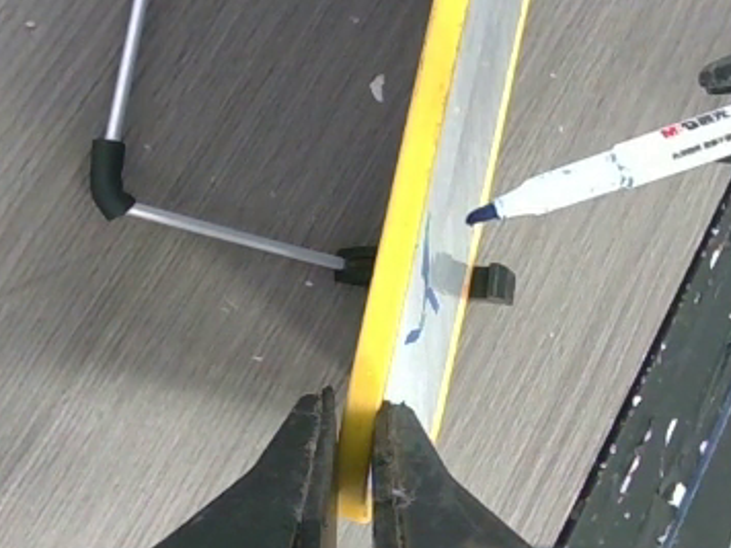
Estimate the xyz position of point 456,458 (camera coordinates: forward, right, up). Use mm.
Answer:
(376, 39, -79)

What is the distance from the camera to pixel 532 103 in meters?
0.396

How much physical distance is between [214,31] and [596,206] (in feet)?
0.642

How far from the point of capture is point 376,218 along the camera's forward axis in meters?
0.354

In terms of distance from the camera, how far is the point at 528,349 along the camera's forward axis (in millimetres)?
395

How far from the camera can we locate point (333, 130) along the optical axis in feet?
1.128

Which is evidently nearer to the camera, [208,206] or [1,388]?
[1,388]

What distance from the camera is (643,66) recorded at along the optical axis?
430 mm

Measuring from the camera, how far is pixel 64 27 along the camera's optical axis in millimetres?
293

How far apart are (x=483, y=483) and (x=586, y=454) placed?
0.201 feet

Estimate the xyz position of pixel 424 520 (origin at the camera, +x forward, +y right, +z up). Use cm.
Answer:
(8.9, 0.6, -2.5)

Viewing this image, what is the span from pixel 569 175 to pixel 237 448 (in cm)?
18.5

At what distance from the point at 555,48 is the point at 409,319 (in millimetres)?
279

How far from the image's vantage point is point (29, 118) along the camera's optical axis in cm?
28.8

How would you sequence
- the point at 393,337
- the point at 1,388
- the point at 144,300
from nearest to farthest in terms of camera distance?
the point at 393,337 → the point at 1,388 → the point at 144,300

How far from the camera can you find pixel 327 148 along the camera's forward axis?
343mm

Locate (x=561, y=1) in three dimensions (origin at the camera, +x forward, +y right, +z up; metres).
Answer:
(0.403, 0.088, 0.122)

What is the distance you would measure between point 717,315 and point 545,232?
124mm

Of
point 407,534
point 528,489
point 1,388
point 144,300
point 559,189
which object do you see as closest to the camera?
point 407,534

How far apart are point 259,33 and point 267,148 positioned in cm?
4.2

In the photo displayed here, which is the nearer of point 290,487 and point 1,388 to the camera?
point 290,487

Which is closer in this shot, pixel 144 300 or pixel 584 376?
pixel 144 300

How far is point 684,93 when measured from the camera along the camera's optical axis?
44.6cm
